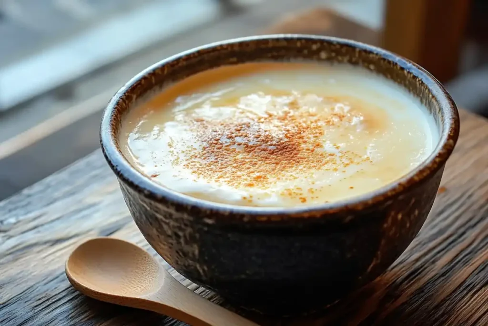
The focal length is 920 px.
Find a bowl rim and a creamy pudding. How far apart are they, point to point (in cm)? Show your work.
Bowl rim: at (305, 209), depth ≈ 27.9 cm
Creamy pudding: at (278, 133), depth ≈ 35.0 cm
Difference in the image plane ≈ 2.6 cm
Depth difference = 35.0 - 27.9 = 7.1 cm
Straight-line distance = sqrt(difference in the image plane^2 + depth difference^2) = sqrt(2.6^2 + 7.1^2) = 7.6 cm
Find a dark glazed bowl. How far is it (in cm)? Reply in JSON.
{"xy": [281, 235], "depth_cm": 28.3}
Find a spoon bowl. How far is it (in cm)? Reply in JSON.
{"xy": [115, 268], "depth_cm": 34.8}
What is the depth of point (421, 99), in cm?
35.0
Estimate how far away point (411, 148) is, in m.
0.33
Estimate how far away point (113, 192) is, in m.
0.40
